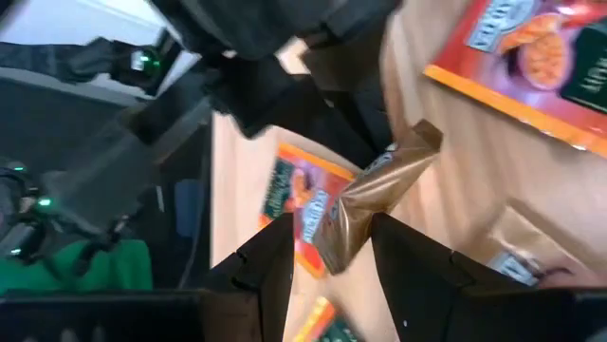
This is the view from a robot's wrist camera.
what depth is the spot at [350, 313] at
A rough figure will do.
Answer: 16 cm
I need to know which of the spot at [183, 321] and the spot at [312, 126] is farther from the camera.
Answer: the spot at [312, 126]
how far between the spot at [7, 134] and the spot at [284, 106]
A rough figure will do.
Answer: 180 cm
Let me know the depth of the spot at [422, 325]. A rough figure will do.
Answer: 7 cm
How far does the spot at [284, 106] lie from the point of view of this shot? A rough figure will do.
Answer: 11 cm
Is the spot at [7, 134] nearer than 280 cm to the camera or not?
Answer: yep
How far off is the spot at [350, 313] from the spot at [183, 321]? A rough figure will do.
Answer: 14 cm
